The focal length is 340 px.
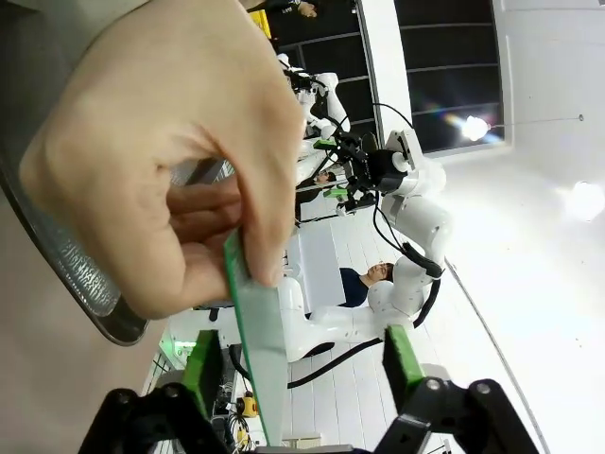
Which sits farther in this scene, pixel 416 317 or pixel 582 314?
pixel 582 314

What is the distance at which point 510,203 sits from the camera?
4.33 metres

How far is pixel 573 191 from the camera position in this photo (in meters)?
4.02

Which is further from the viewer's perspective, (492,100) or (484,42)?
(492,100)

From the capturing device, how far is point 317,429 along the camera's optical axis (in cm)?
239.7

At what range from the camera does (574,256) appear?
322.4cm

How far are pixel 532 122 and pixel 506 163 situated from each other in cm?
89.4

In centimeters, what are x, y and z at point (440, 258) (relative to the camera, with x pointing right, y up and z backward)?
(29.3, -6.1, -69.2)

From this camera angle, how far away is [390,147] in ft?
2.10

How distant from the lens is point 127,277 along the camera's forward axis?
0.359 ft

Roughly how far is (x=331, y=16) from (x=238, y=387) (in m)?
5.81

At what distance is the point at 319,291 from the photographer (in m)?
2.15

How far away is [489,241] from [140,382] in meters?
4.26

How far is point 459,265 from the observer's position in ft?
12.20

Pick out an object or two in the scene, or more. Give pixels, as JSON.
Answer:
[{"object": "PCB", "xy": [260, 349]}]

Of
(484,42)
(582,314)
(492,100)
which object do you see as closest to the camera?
(582,314)

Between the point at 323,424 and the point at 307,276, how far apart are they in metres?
1.26

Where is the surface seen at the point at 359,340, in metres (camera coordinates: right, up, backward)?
(0.168, -0.328, -0.979)
